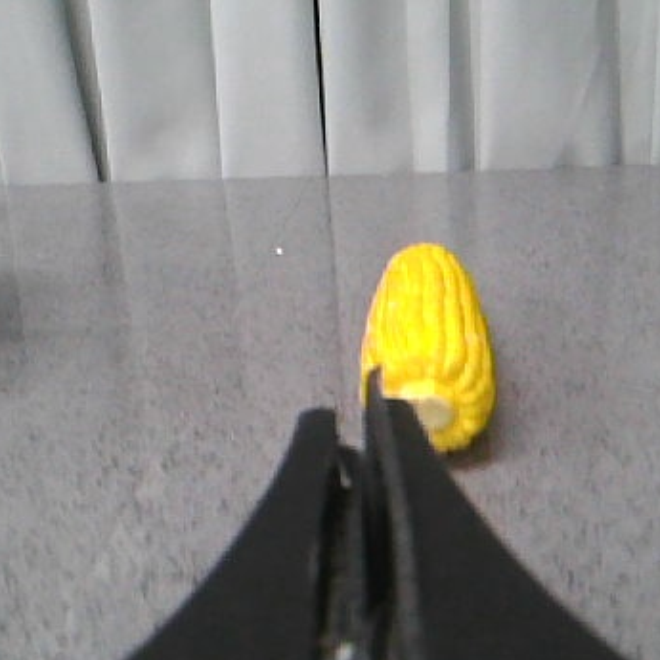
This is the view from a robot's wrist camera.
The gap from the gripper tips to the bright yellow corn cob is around 23.6 cm.
